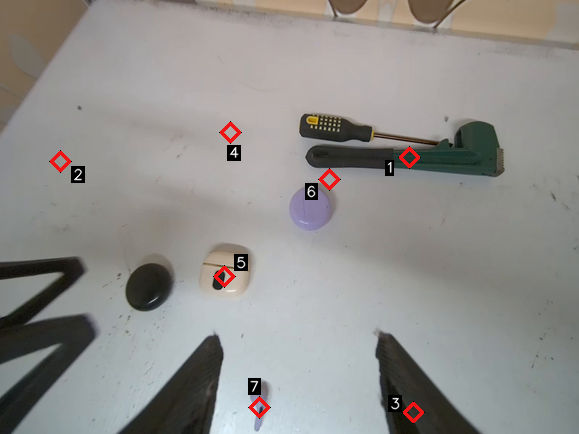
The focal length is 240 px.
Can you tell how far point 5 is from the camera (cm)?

26.5 centimeters

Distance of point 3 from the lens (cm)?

6.7 centimeters

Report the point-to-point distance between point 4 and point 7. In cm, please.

30.7 centimeters

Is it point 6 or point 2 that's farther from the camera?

point 2

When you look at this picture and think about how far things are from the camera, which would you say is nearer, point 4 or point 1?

point 1

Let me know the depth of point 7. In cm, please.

23.7 centimeters

